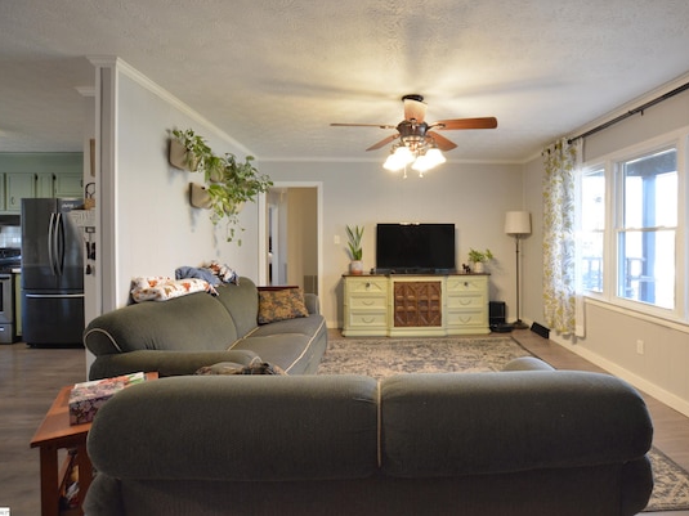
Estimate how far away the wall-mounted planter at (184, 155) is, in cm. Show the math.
Endpoints: (168, 143), (197, 168)
Real span ≈ 30.7 cm
Span in pixels = √((197 - 168)² + (168 - 143)²) = 38 px
Focal length ≈ 370 px
Depth = focal length × real span / span in pixels = 370 × 30.7 / 38 = 298.9 cm
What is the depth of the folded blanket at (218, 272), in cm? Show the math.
Endpoints: (209, 261), (236, 283)
Real span ≈ 31.5 cm
Span in pixels = √((236 - 209)² + (283 - 261)²) = 35 px
Depth = focal length × real span / span in pixels = 370 × 31.5 / 35 = 333.0 cm
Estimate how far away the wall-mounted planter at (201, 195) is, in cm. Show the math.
Endpoints: (198, 184), (198, 209)
Real span ≈ 22.0 cm
Span in pixels = 209 - 184 = 25 px
Depth = focal length × real span / span in pixels = 370 × 22.0 / 25 = 325.6 cm
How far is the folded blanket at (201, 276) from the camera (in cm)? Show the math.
Endpoints: (174, 272), (221, 281)
Real span ≈ 39.6 cm
Span in pixels = √((221 - 174)² + (281 - 272)²) = 48 px
Depth = focal length × real span / span in pixels = 370 × 39.6 / 48 = 305.2 cm
